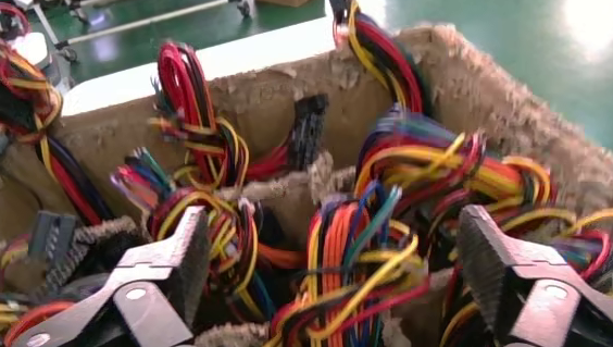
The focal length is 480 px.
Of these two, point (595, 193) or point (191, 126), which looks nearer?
point (595, 193)

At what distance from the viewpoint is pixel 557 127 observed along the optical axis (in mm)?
208

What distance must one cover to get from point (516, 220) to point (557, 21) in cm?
248.4

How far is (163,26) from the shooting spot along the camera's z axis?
9.668ft

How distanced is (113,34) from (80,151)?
301.3 cm

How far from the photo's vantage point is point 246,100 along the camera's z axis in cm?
29.2

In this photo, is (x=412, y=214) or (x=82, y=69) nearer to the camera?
(x=412, y=214)

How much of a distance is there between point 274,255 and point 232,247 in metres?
0.027

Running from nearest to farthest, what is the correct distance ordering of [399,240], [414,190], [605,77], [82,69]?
[399,240]
[414,190]
[605,77]
[82,69]

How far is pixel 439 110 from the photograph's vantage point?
0.290 metres

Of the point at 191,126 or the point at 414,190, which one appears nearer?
the point at 414,190

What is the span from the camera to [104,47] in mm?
2859

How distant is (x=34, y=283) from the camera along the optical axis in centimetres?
24.2

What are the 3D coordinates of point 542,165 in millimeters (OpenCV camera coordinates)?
(103, -3, 209)

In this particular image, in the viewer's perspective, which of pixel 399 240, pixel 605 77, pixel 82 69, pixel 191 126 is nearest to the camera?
pixel 399 240

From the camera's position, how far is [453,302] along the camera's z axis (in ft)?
0.583

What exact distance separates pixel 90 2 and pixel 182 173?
3.531 m

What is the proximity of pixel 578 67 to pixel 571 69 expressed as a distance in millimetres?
32

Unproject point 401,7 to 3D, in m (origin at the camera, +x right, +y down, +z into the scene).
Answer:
(0.517, -0.903, 2.648)

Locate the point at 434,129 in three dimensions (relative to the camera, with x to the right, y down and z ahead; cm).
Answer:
(5.0, -1.7, 19.0)

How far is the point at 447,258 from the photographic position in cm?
21.3

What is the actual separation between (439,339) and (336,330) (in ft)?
0.195

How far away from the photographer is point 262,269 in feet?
0.745
